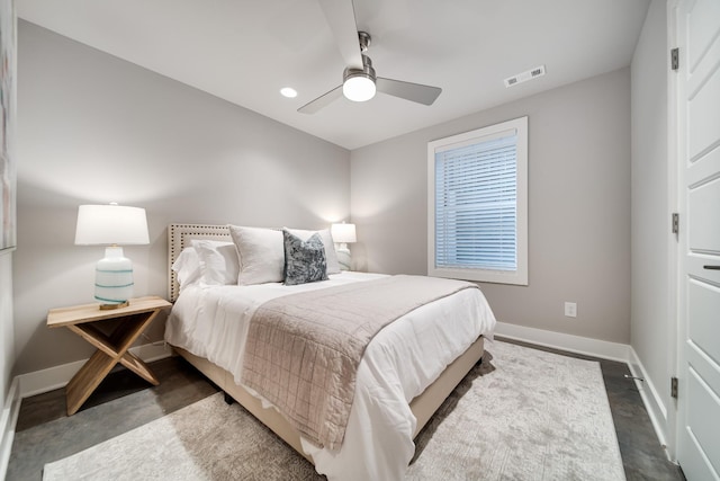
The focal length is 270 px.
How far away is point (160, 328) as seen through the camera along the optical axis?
2.38 meters

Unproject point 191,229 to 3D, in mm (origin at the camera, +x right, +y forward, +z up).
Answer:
(-1571, 2494, 105)

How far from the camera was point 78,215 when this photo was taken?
6.10 feet

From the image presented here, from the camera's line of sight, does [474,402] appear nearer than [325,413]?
No

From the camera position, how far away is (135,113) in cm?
224

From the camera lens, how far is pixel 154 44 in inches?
79.4

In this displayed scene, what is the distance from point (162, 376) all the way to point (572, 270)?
11.9 feet

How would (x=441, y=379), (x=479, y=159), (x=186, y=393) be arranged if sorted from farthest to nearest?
(x=479, y=159), (x=186, y=393), (x=441, y=379)

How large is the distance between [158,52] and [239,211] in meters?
1.44

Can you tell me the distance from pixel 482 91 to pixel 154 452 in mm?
3603

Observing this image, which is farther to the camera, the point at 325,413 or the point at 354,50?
the point at 354,50

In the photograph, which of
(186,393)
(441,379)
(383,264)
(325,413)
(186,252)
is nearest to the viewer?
(325,413)

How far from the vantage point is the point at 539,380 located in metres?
1.95

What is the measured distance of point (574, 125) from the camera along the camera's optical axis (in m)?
2.49

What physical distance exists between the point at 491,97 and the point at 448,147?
0.68 m

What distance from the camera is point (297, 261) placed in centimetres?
233

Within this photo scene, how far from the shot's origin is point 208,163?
267 centimetres

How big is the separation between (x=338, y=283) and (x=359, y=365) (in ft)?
4.45

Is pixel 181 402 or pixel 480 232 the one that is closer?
pixel 181 402

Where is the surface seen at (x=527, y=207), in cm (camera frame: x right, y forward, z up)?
(171, 274, 33)

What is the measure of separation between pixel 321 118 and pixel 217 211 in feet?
5.28

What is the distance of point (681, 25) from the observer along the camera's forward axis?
1.25 m

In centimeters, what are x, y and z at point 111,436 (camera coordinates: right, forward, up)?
(-131, 141, -104)
